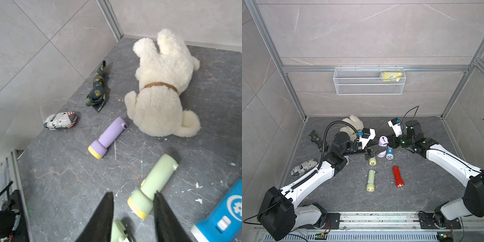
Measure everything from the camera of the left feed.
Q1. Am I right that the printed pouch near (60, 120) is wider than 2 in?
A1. Yes.

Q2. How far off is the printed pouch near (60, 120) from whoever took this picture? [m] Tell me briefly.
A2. The z-distance from the camera to the printed pouch near (60, 120) is 0.498 m.

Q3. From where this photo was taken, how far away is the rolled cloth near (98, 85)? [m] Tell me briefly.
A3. The estimated depth of the rolled cloth near (98, 85) from the camera is 0.499 m.

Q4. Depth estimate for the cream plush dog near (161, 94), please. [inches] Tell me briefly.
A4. The distance from the camera to the cream plush dog near (161, 94) is 11.1 in.

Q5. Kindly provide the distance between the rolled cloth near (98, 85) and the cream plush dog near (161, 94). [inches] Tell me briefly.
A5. From the rolled cloth near (98, 85) to the cream plush dog near (161, 94) it is 11.7 in.

